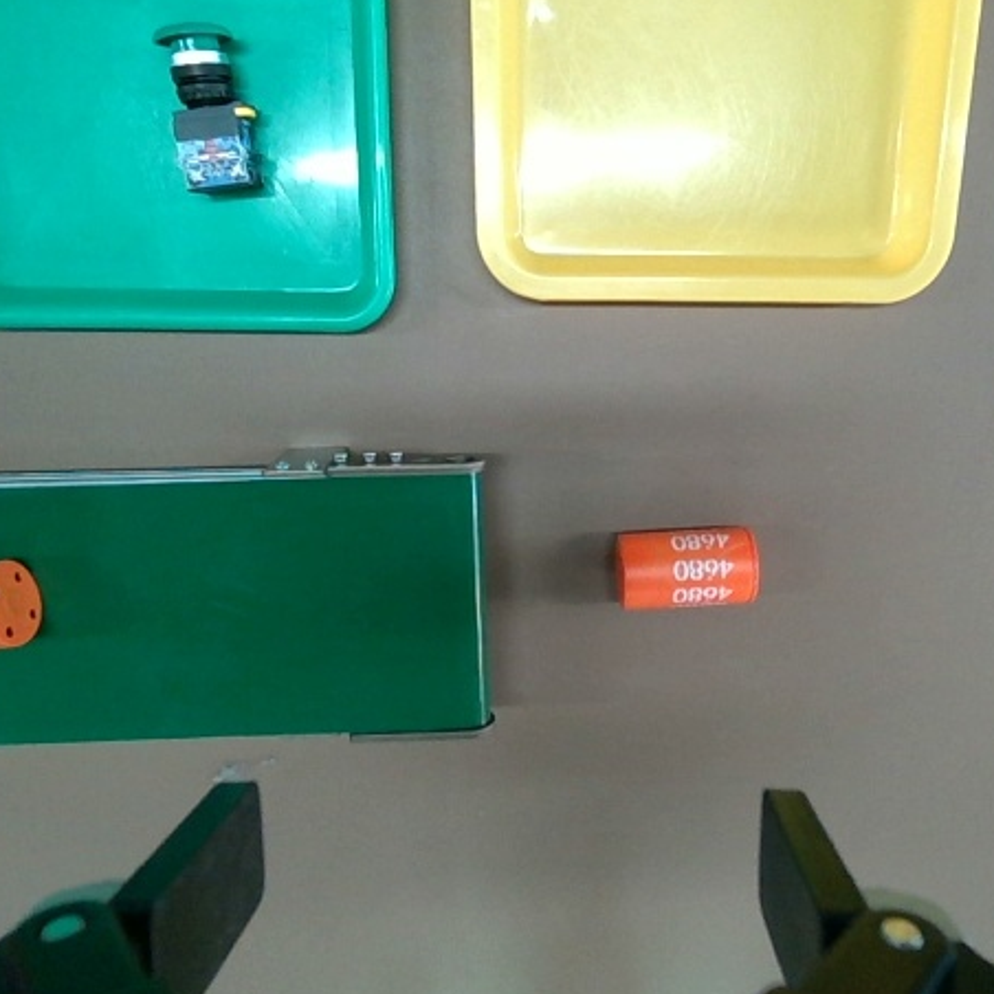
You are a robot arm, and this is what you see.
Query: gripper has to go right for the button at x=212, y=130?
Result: no
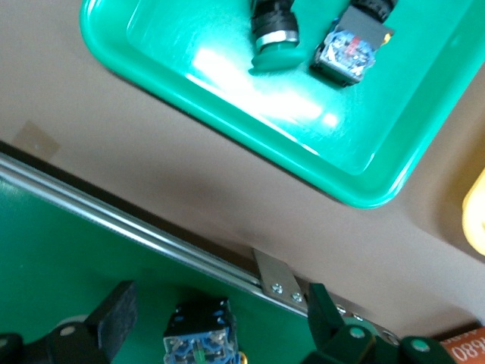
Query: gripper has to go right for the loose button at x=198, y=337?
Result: no
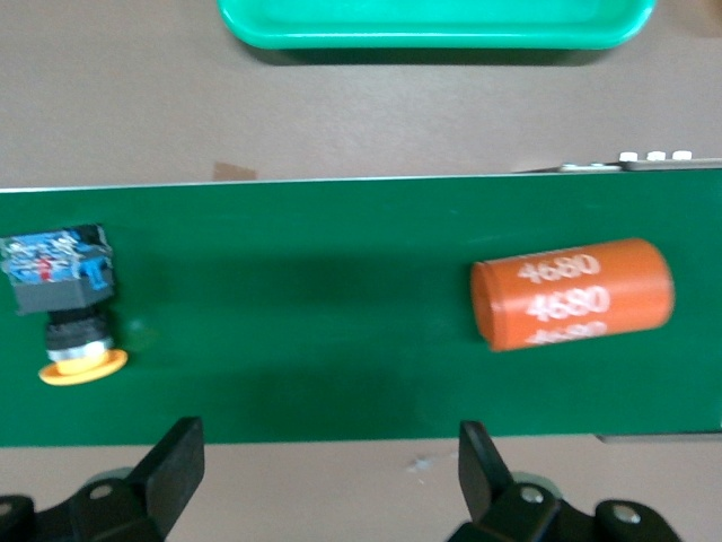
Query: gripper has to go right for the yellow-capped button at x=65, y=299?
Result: no
